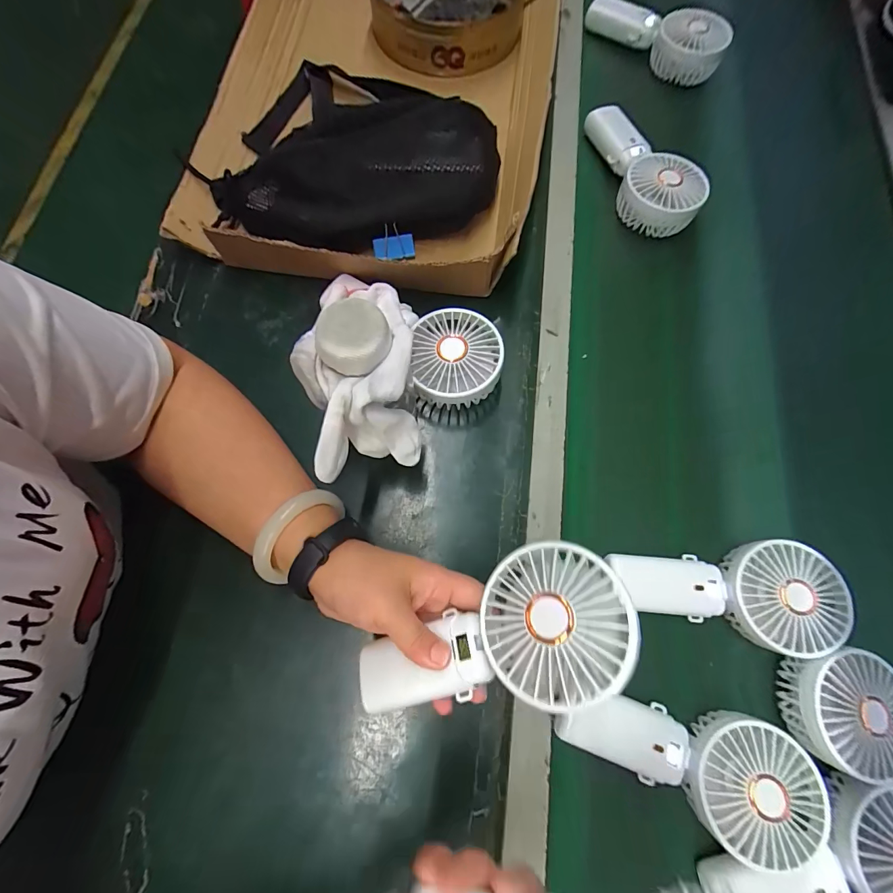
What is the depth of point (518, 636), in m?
0.225
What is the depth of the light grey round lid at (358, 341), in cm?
23.5
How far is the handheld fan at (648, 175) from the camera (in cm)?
46.6
